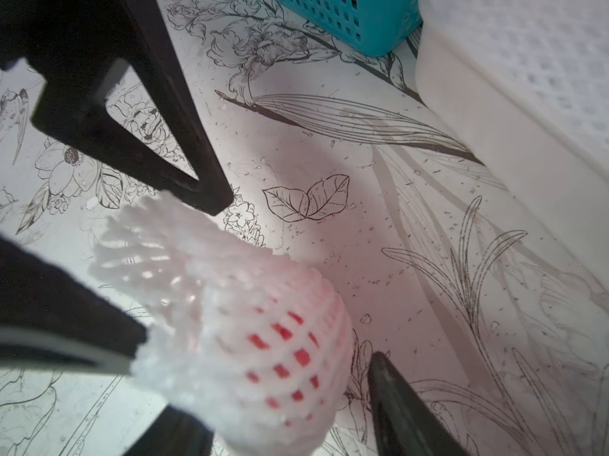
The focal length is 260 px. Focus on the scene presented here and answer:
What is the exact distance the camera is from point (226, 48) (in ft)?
0.845

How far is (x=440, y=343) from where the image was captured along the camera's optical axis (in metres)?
0.151

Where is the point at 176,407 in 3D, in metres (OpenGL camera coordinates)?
(-0.034, -0.044, -0.067)

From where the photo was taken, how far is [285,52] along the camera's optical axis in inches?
9.57

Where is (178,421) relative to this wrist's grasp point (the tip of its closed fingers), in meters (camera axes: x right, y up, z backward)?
(-0.029, 0.002, 0.030)

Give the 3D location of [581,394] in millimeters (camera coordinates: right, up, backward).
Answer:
(138, -78, -136)

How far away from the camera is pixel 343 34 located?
0.219 metres

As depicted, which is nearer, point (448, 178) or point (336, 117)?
point (448, 178)

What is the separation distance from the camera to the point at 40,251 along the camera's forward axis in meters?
0.214

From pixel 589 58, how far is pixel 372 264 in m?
0.132

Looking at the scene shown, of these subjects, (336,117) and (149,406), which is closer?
(149,406)

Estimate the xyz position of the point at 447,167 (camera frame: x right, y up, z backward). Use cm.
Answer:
(10.0, 4.0, -18.4)

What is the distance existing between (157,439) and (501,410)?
162mm

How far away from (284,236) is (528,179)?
14.6 cm

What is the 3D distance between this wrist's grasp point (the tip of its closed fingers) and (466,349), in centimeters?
10.9

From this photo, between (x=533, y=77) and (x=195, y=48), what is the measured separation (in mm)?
287

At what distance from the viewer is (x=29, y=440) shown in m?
0.167

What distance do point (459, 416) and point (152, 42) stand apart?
20.6 centimetres

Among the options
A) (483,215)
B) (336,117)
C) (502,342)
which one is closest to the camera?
(502,342)

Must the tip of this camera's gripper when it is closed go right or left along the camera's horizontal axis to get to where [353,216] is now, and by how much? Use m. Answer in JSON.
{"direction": "right", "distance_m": 0.038}

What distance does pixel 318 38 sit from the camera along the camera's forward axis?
0.242m

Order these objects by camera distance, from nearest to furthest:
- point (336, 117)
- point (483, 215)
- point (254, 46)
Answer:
point (483, 215) → point (336, 117) → point (254, 46)

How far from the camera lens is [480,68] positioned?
0.131 meters

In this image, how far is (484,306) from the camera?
0.506 feet

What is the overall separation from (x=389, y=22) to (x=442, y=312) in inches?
7.46

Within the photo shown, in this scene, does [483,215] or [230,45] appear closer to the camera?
[483,215]

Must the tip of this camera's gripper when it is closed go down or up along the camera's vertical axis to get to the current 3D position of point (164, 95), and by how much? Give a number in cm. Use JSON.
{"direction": "up", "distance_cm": 9.2}
